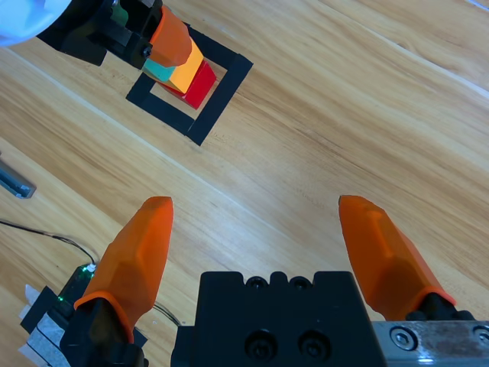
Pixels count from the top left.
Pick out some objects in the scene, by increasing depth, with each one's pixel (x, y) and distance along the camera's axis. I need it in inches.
1. red block: [205, 77]; 11.5 in
2. black tape square: [238, 66]; 12.3 in

